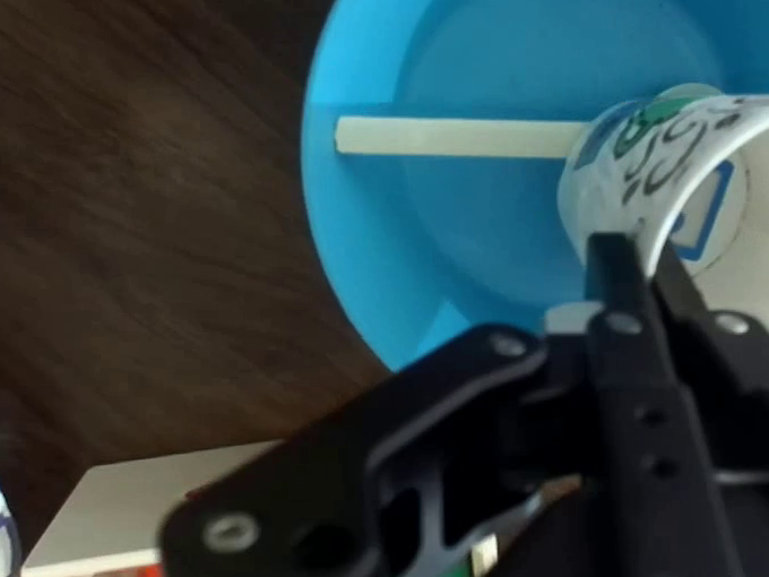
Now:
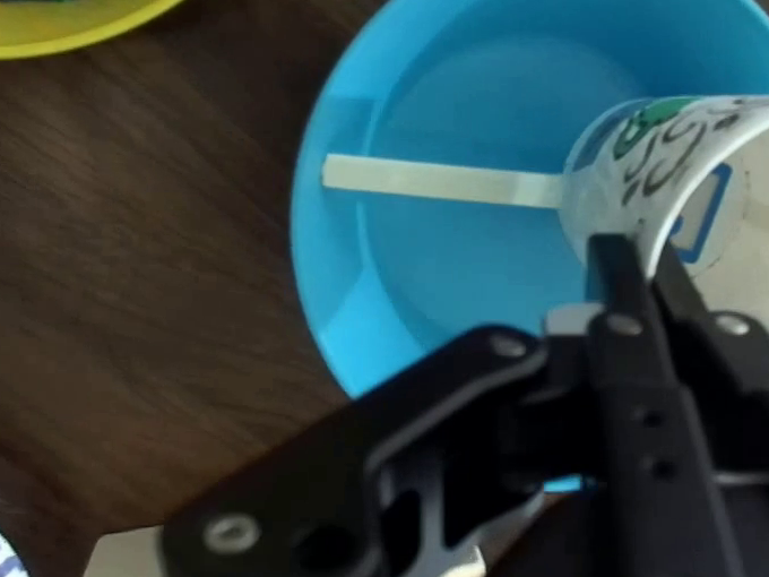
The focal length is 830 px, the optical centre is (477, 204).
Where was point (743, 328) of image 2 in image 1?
on the gripper
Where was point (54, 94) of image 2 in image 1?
out of view
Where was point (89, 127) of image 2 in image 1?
[73, 23]
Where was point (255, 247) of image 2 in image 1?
[250, 156]
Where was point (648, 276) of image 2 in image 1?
on the gripper
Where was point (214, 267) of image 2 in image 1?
[207, 177]
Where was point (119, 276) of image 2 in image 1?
[107, 185]
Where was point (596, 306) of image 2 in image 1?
on the gripper
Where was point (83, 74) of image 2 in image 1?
out of view
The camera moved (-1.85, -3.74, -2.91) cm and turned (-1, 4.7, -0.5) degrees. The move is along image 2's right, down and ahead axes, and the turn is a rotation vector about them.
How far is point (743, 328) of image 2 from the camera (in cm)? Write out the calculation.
Same point in image 1: it moves with the camera, so can't triangulate
Depth ≈ 12.7 cm
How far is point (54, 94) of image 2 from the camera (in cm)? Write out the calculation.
Same point in image 1: out of view, so can't triangulate
Depth ≈ 27.8 cm
